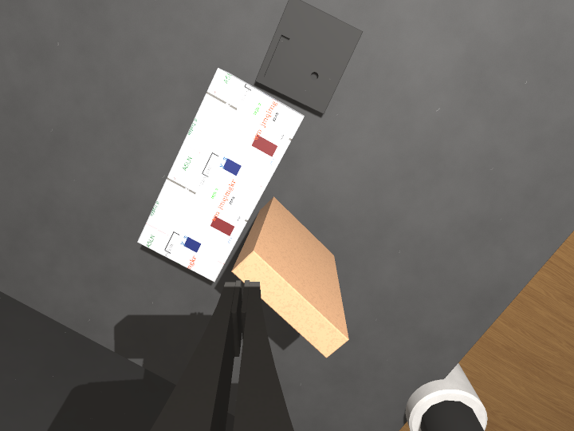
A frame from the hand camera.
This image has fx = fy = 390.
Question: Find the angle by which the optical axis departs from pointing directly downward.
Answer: 16 degrees

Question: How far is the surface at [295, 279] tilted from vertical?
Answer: 0 degrees

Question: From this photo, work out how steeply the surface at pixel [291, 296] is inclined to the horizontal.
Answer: 0 degrees

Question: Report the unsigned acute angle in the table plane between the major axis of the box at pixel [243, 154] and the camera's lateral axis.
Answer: 61 degrees

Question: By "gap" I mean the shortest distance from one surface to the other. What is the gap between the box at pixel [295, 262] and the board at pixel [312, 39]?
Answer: 9.8 centimetres

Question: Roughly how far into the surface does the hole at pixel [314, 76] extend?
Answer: 0.5 centimetres

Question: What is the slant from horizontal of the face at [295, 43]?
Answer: 0 degrees

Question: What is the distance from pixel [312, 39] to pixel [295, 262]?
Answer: 20.8 centimetres

